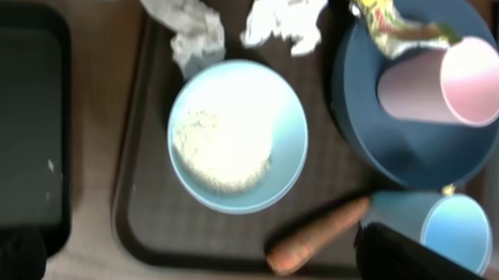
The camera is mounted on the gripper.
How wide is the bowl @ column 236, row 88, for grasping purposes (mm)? around 115 mm
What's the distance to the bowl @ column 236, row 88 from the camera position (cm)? around 29.6 cm
